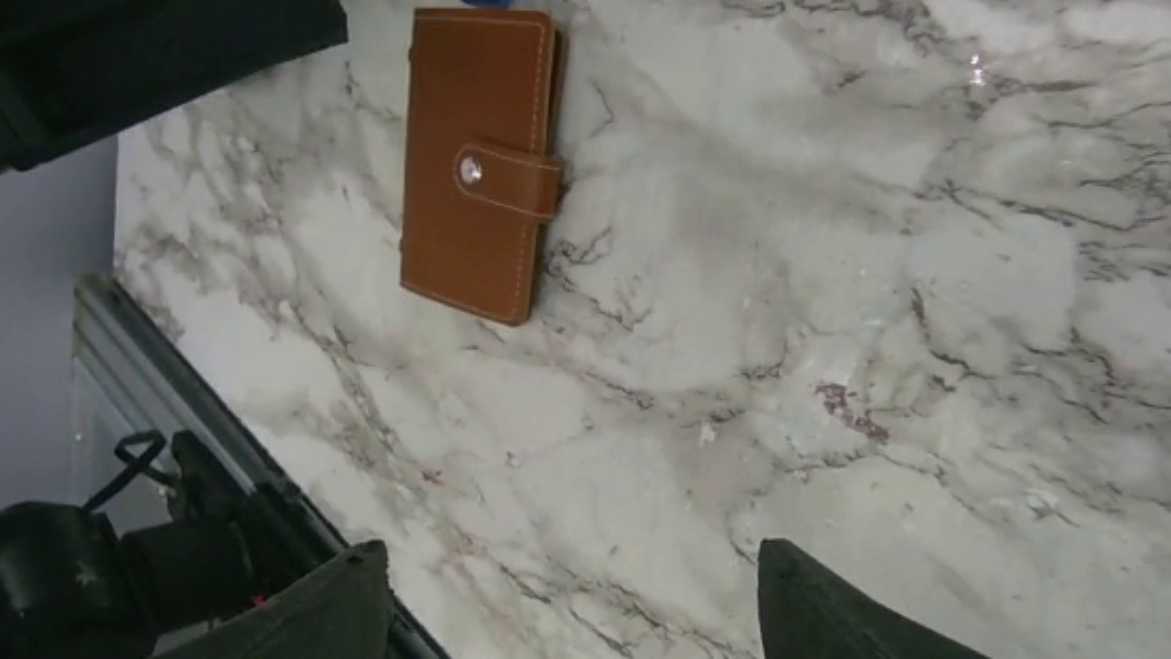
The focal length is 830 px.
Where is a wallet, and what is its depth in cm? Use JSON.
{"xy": [481, 172], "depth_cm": 29.1}
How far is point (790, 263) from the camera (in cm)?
24.1
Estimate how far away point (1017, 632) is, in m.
0.217
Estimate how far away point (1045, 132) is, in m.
0.193
